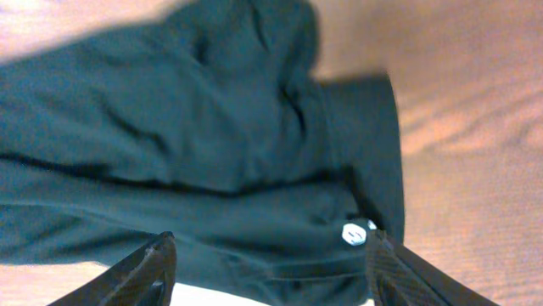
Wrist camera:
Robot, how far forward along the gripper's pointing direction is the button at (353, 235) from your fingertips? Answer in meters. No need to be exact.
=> About 0.13 meters along the axis.
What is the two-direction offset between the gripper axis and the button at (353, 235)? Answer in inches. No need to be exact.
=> Move the gripper 3 inches right and 4 inches down.
